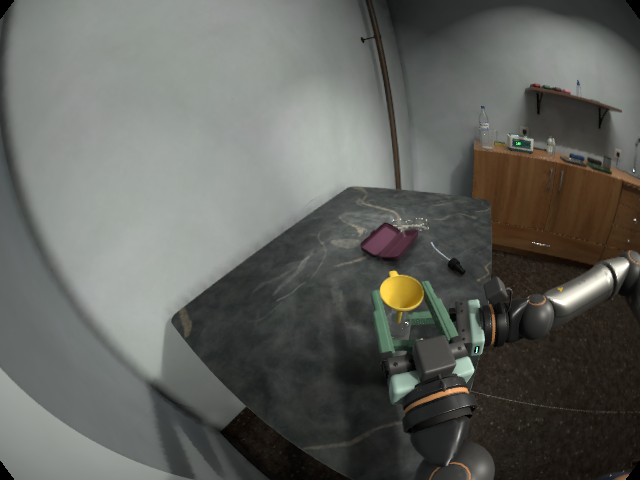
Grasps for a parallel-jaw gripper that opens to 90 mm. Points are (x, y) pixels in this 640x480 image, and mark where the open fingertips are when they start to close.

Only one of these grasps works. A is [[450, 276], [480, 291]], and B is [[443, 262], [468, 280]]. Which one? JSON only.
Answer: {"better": "B", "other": "misses"}

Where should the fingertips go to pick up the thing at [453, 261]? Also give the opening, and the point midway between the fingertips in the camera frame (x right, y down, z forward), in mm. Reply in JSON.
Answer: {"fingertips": [[443, 263], [470, 277]], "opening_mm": 83, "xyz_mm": [329, 73, 496]}

